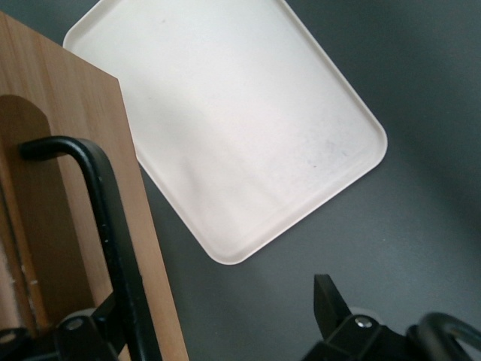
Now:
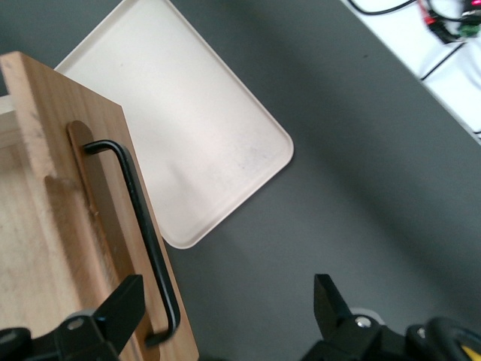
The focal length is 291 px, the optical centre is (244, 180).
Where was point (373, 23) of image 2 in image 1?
out of view
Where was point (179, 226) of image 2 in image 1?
[225, 236]
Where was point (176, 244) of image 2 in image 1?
[219, 257]
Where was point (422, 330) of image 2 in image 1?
on the gripper
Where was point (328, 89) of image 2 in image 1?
[442, 67]
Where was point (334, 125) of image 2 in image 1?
[444, 118]
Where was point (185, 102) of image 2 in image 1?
[243, 75]
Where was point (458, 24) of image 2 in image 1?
out of view
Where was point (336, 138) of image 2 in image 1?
[445, 134]
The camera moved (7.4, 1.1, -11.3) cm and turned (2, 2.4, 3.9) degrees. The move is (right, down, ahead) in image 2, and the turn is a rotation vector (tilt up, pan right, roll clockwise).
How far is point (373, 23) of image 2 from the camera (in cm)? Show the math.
In image 1: out of view, so can't triangulate
Depth by eye ~ 45.8 cm
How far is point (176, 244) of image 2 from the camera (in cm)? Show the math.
In image 1: (219, 257)
Lens distortion: small
Corrected for the turn = (219, 257) rotated by (-2, -2.4, -3.9) degrees = (212, 270)
Parallax in x = 212 - 176 = 36 px
Pixels from centre = 212 - 244 = -32 px
Depth = (focal length * move right - pixels from centre * move ahead) / parallax = (291 * 7.4 - (-32) * (-11.3)) / 36 = (2153.4 - 361.6) / 36 = 1791.8 / 36 = 49.8 cm
